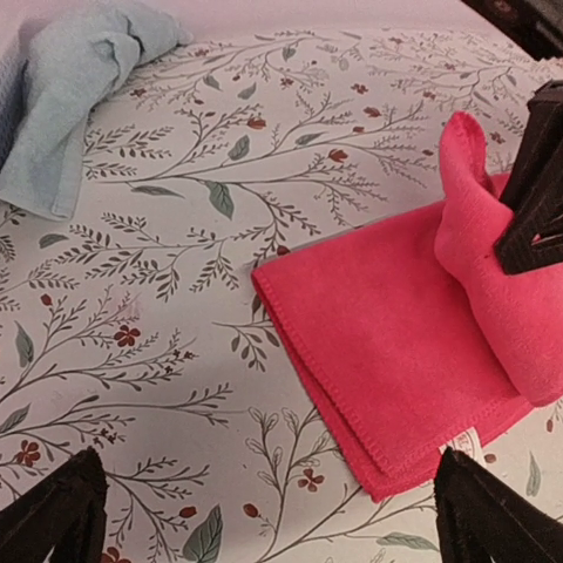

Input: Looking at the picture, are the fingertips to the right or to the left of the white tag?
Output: Left.
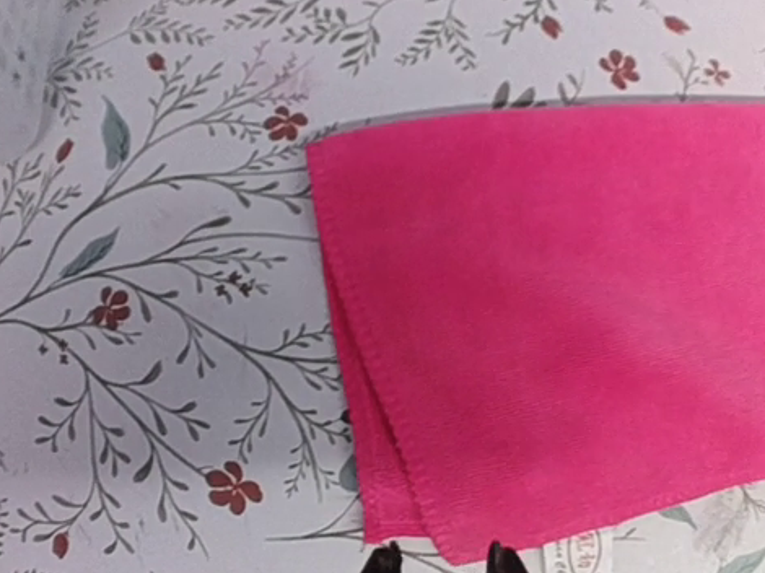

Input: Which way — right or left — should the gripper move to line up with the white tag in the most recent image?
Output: Right.
